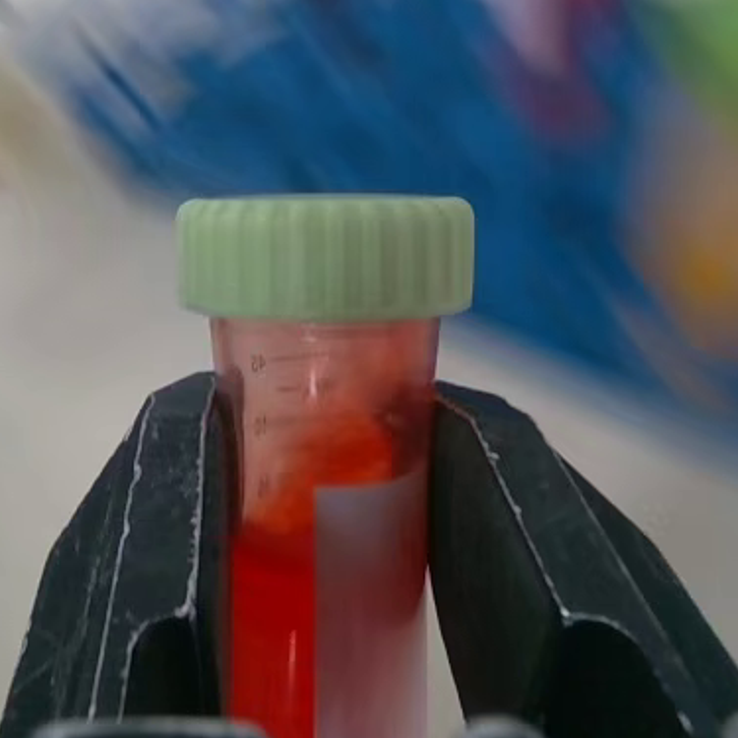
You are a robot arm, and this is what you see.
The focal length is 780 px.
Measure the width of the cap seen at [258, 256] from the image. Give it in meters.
roughly 0.012 m
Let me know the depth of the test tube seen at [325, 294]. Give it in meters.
0.075 m or so.
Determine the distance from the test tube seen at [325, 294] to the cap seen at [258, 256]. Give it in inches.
About 0.3 in, straight-line.
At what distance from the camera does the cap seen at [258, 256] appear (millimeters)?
Its depth is about 77 mm.
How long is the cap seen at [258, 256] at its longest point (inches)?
1.2 in or so.
